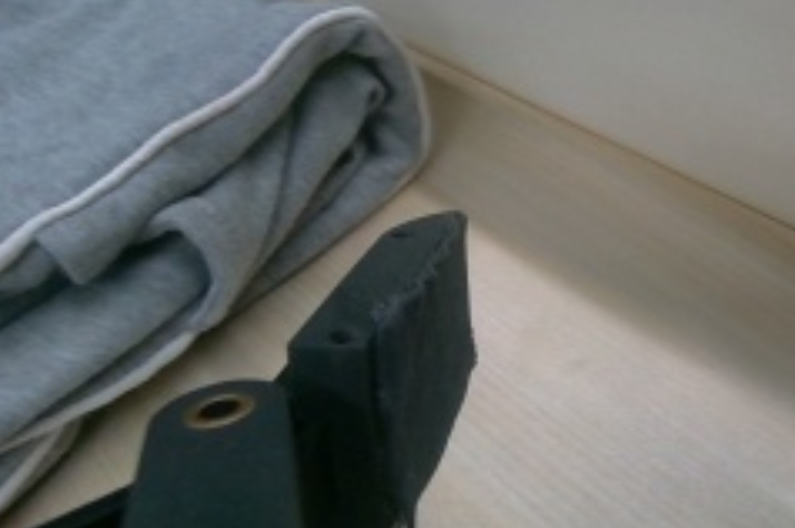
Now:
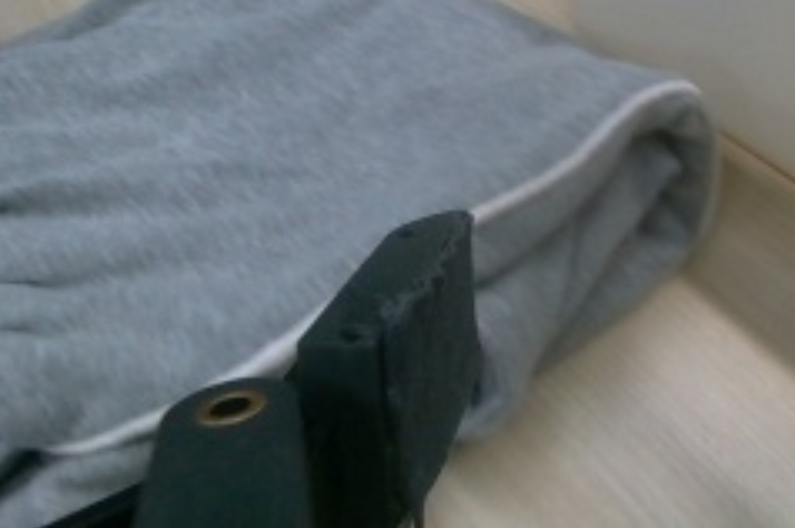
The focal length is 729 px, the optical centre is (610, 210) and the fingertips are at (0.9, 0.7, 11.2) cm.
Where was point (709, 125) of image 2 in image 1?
[395, 45]
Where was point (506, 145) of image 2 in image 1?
[206, 78]
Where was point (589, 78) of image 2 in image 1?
[281, 17]
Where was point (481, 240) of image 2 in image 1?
[179, 153]
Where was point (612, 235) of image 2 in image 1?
[328, 149]
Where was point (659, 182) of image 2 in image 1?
[363, 100]
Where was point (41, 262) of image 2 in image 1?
out of view
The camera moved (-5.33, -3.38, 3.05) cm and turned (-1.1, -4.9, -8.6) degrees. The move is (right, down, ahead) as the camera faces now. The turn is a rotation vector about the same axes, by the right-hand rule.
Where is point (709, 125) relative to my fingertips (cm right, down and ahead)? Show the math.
In image 1: (395, 45)
Lens distortion: small
Without the rotation = (395, 45) rotated by (1.1, 4.9, 8.6) degrees = (488, 8)
Shift in x = 488 - 709 = -221 px
Pixels from centre = 488 - 610 = -122 px
Depth = (focal length * move right - pixels from centre * move ahead) / shift = (729 * (-5.33) - (-122) * 3.05) / (-221) = (-3885.57 - (-372.1)) / (-221) = -3513.47 / (-221) = 15.9 cm
Right of the camera = (x - centre x) * depth / focal length = (709 - 610) * 15.9 / 729 = 2.2 cm
Down from the camera = (y - centre y) * depth / focal length = (125 - 210) * 15.9 / 729 = -1.9 cm
From the fingertips = (right, down, depth) - fingertips = (2.2, -1.9, 15.9) - (0.9, 0.7, 11.2) = (1.3, -2.6, 4.7) cm
Between the fingers? no
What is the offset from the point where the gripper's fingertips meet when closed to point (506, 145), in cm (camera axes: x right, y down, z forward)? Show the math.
In image 1: (206, 78)
Lens distortion: small
Without the rotation = (206, 78) rotated by (1.1, 4.9, 8.6) degrees = (306, 17)
Shift in x = 306 - 506 = -200 px
Pixels from centre = 306 - 610 = -304 px
Depth = (focal length * move right - pixels from centre * move ahead) / shift = (729 * (-5.33) - (-304) * 3.05) / (-200) = (-3885.57 - (-927.2)) / (-200) = -2958.37 / (-200) = 14.8 cm
Right of the camera = (x - centre x) * depth / focal length = (506 - 610) * 14.8 / 729 = -2.1 cm
Down from the camera = (y - centre y) * depth / focal length = (145 - 210) * 14.8 / 729 = -1.3 cm
From the fingertips = (right, down, depth) - fingertips = (-2.1, -1.3, 14.8) - (0.9, 0.7, 11.2) = (-3.0, -2.0, 3.6) cm
Between the fingers? no
